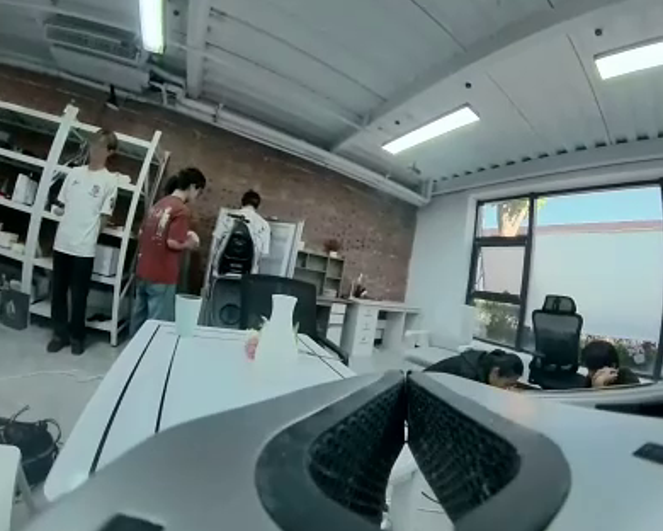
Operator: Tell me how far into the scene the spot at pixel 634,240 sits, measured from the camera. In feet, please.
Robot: ~5.0 feet
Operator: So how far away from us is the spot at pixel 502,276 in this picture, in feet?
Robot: ~9.7 feet
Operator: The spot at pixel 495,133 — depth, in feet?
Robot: ~7.2 feet
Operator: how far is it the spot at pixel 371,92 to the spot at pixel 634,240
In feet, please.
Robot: ~10.8 feet
